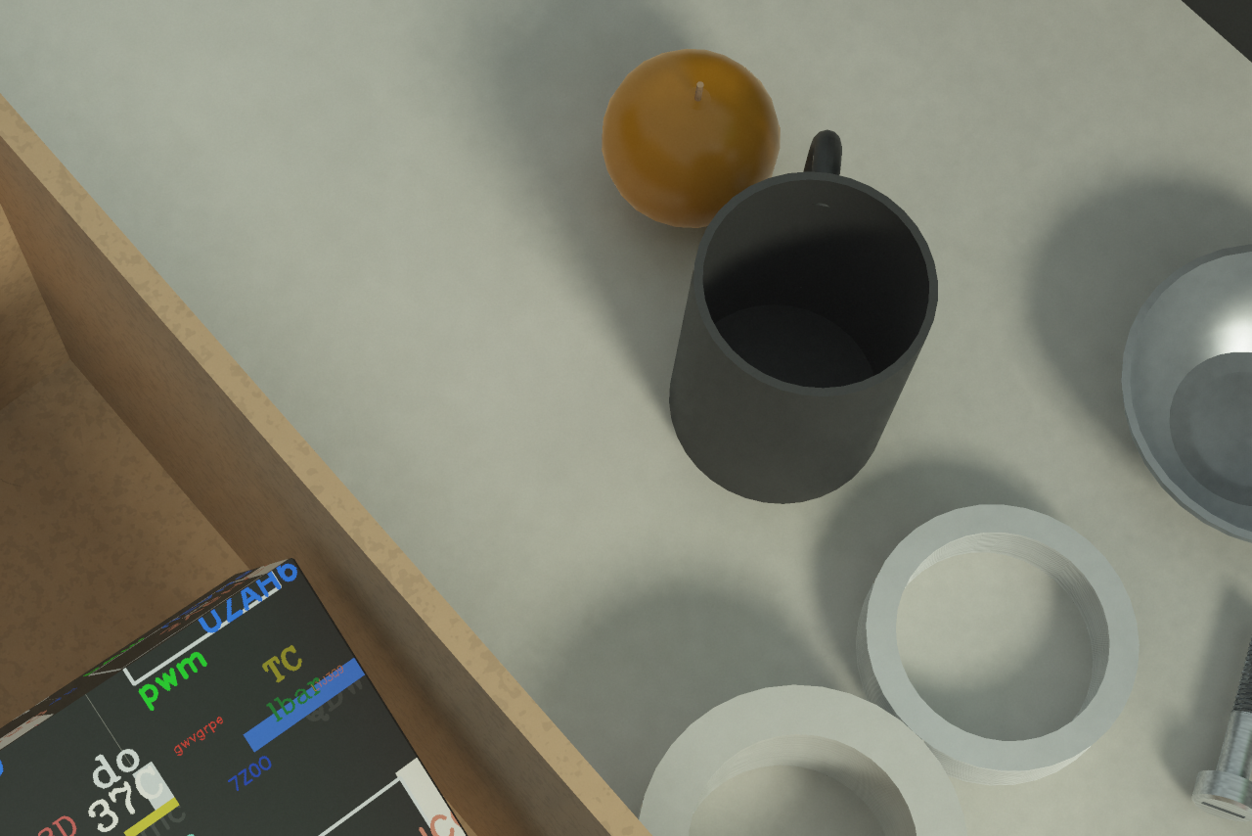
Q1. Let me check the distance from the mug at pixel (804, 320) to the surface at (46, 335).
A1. 27.9cm

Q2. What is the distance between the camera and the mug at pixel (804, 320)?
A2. 85.9cm

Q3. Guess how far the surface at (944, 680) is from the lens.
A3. 81.6cm

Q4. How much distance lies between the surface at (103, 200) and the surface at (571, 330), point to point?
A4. 18.6cm

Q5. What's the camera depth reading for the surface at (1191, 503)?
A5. 80.1cm

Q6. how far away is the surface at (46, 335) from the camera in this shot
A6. 80.9cm

